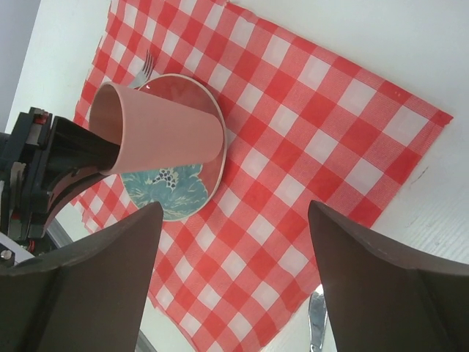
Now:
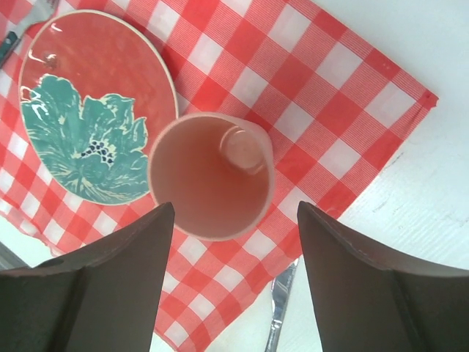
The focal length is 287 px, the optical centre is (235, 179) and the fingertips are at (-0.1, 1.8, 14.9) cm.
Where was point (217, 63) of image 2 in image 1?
[258, 104]
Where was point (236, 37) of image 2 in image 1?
[273, 83]
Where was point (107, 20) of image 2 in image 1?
[180, 79]
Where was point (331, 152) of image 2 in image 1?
[355, 170]
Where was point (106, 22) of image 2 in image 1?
[179, 80]
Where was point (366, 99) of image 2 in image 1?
[383, 122]
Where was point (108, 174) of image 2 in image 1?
[170, 196]
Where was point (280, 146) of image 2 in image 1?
[310, 168]
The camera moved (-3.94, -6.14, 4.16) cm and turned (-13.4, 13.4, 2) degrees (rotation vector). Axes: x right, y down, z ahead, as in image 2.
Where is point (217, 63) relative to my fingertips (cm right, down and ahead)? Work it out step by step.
In image 1: (258, 104)
Lens distortion: small
Corrected for the turn = (258, 104) rotated by (13.4, -13.4, -2) degrees = (185, 25)
Shift in y = 25 - 63 = -38 px
Pixels from centre = 25 - 179 = -154 px
Depth = (focal length · move down - pixels from centre · move ahead) / shift = (287 · (-6.14) - (-154) · 4.16) / (-38) = (-1762.18 - (-640.64)) / (-38) = -1121.54 / (-38) = 29.5 cm
Right of the camera = (x - centre x) · depth / focal length = (217 - 235) · 29.5 / 287 = -1.9 cm
Down from the camera = (y - centre y) · depth / focal length = (63 - 179) · 29.5 / 287 = -11.9 cm
From the fingertips = (right, down, depth) - fingertips = (-1.9, -11.9, 29.5) - (-0.1, 1.8, 14.9) = (-1.8, -13.7, 14.6) cm
Would closing now pinch that exact spot? no
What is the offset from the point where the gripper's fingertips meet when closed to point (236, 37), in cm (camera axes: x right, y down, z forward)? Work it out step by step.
In image 1: (273, 83)
Lens distortion: small
Corrected for the turn = (273, 83) rotated by (13.4, -13.4, -2) degrees = (201, 0)
Shift in y = 0 - 37 = -37 px
Pixels from centre = 0 - 179 = -179 px
Depth = (focal length · move down - pixels from centre · move ahead) / shift = (287 · (-6.14) - (-179) · 4.16) / (-37) = (-1762.18 - (-744.64)) / (-37) = -1017.54 / (-37) = 27.5 cm
Right of the camera = (x - centre x) · depth / focal length = (236 - 235) · 27.5 / 287 = 0.1 cm
Down from the camera = (y - centre y) · depth / focal length = (37 - 179) · 27.5 / 287 = -13.6 cm
From the fingertips = (right, down, depth) - fingertips = (0.1, -13.6, 27.5) - (-0.1, 1.8, 14.9) = (0.2, -15.4, 12.6) cm
Would closing now pinch that exact spot? no
